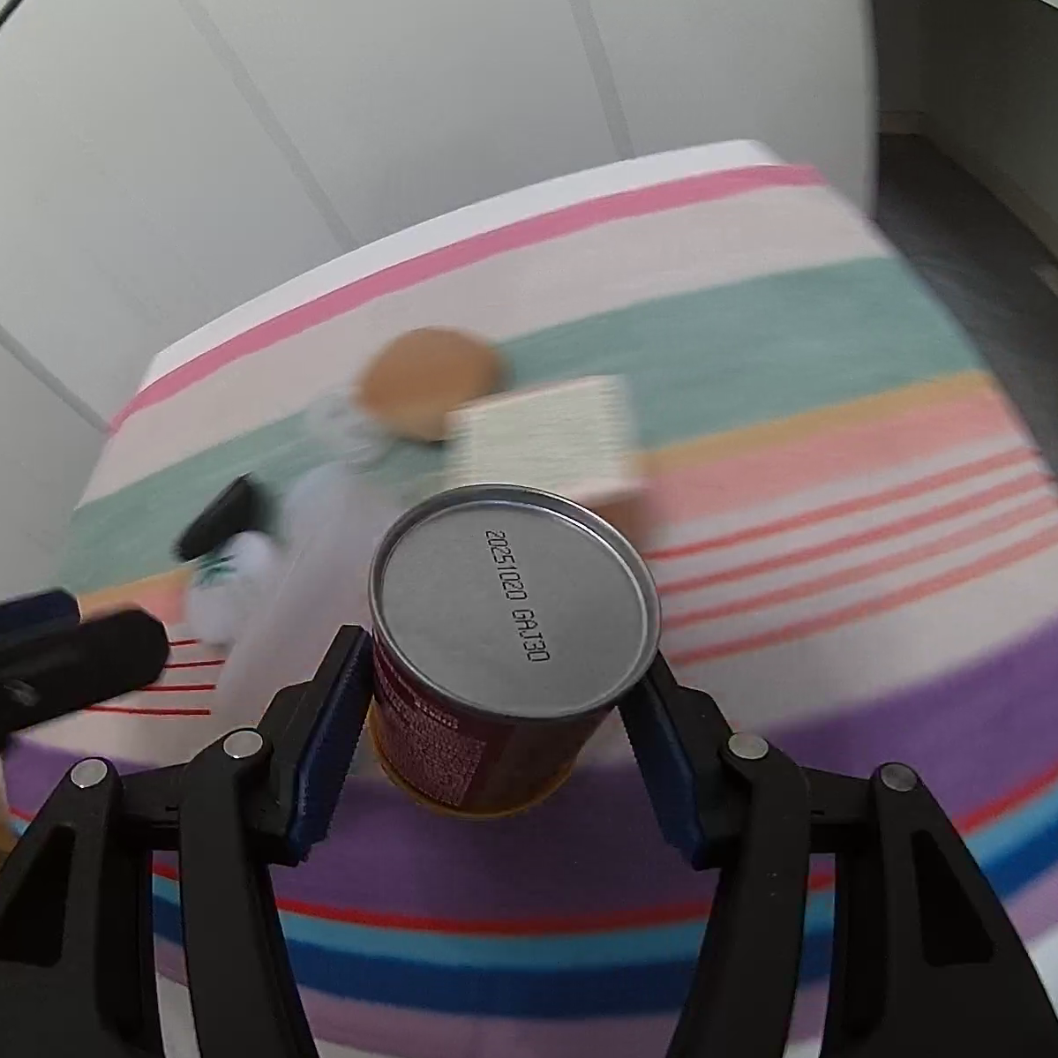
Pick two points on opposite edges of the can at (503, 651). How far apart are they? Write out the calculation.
Physical size ~ 4.8 cm
Edge pixels: (374, 652), (659, 650)
Size in pixels = sqrt((659 - 374)**2 + (652 - 650)**2) = 285 px
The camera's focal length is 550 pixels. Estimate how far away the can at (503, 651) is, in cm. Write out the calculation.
Depth = focal length * physical size / size in pixels = 550 * 4.8 / 285 = 9.3 cm
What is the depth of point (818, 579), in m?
0.154
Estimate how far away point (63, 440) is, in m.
1.066
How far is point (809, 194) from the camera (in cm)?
24.9
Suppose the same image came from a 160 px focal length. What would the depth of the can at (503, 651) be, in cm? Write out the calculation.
Depth = focal length * physical size / size in pixels = 160 * 4.8 / 285 = 2.7 cm
